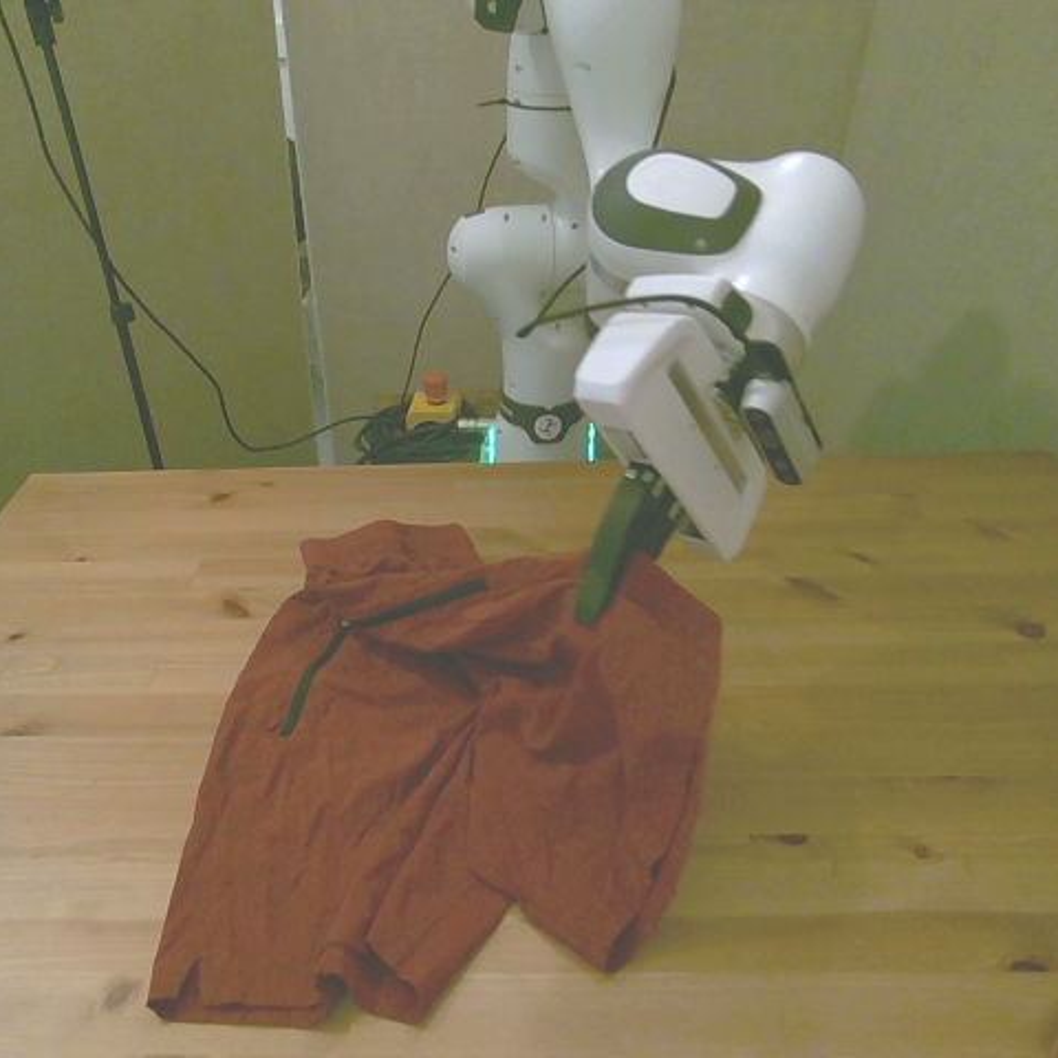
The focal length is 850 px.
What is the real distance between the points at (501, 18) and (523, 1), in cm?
2.7
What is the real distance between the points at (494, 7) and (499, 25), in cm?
2.7
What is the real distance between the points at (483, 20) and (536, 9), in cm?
5.3
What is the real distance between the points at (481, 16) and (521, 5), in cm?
4.1
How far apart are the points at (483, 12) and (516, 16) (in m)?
0.032
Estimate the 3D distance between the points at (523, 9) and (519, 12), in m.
0.005
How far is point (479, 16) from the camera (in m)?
0.826
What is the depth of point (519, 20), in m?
0.824
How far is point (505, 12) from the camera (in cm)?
80.8
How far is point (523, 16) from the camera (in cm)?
81.6
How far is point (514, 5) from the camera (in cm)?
80.3
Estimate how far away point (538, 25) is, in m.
0.832
